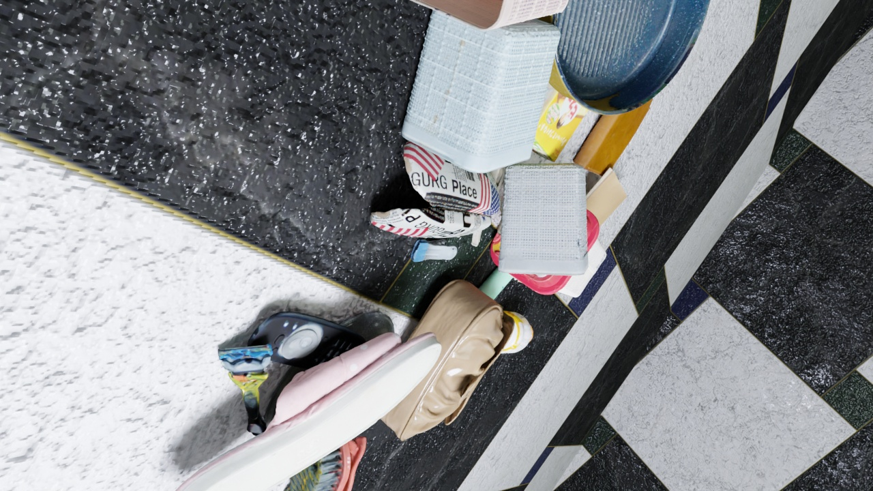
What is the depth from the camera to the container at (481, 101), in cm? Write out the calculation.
Edges: (517, 23), (478, 172)
True size across the view ≈ 12.6 cm
Size in pixels = √((517 − 478)² + (172 − 23)²) = 154 px
Focal length ≈ 630 px
Depth = focal length × true size ÷ size in pixels = 630 × 12.6 ÷ 154 = 51.5 cm
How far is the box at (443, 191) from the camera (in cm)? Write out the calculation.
Edges: (404, 164), (500, 204)
True size across the view ≈ 10.1 cm
Size in pixels = √((500 − 404)² + (204 − 164)²) = 104 px
Depth = focal length × true size ÷ size in pixels = 630 × 10.1 ÷ 104 = 61.2 cm
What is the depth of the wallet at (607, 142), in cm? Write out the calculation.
Edges: (647, 102), (601, 174)
True size across the view ≈ 12.0 cm
Size in pixels = √((647 − 601)² + (174 − 102)²) = 85 px
Depth = focal length × true size ÷ size in pixels = 630 × 12.0 ÷ 85 = 88.9 cm
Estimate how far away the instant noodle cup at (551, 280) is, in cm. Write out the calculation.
Edges: (490, 255), (599, 226)
True size across the view ≈ 14.5 cm
Size in pixels = √((599 − 490)² + (255 − 226)²) = 113 px
Depth = focal length × true size ÷ size in pixels = 630 × 14.5 ÷ 113 = 80.8 cm
